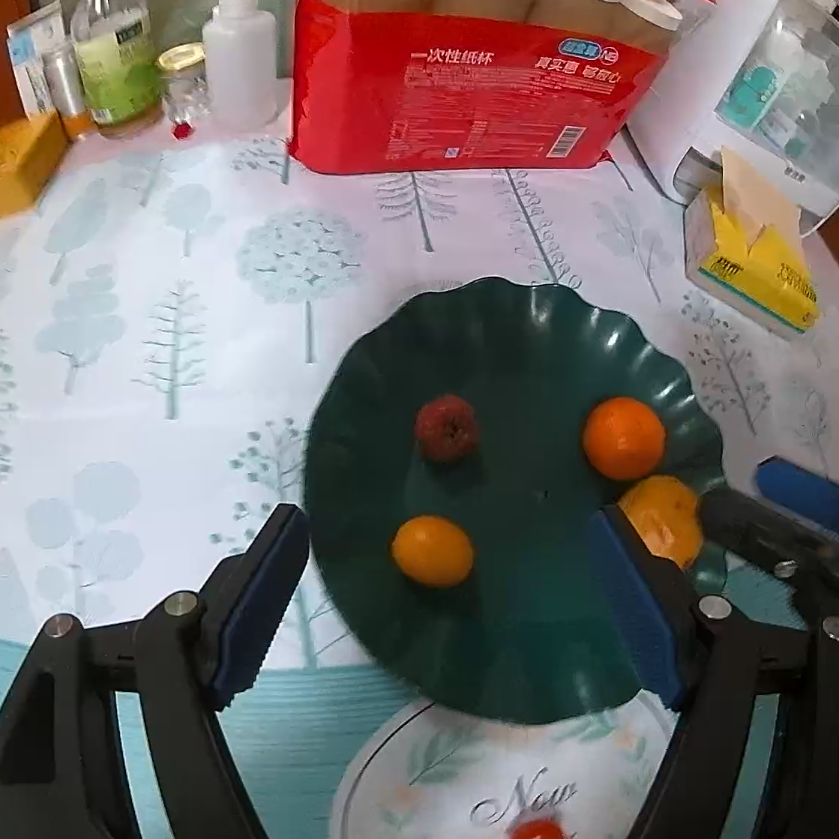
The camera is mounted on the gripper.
**Viewed in portrait after an anticlockwise quarter-turn, does the dark green scalloped plate located at x=641, y=351 lie toward the top or bottom?**
top

**Turn this picture through a half turn: is the dark green scalloped plate located at x=641, y=351 then on the left or right of it?**
left

**If the image were displayed upside down on a monitor, which of the dark red wrinkled fruit located at x=446, y=427 or the white squeeze bottle located at x=240, y=66 would a viewer see further up the screen?**
the dark red wrinkled fruit

**Nudge the dark red wrinkled fruit located at x=446, y=427 a little leftward in the picture: are the green-labelled bottle located at x=116, y=66 and the dark red wrinkled fruit located at x=446, y=427 then closer together or further apart?**
closer together

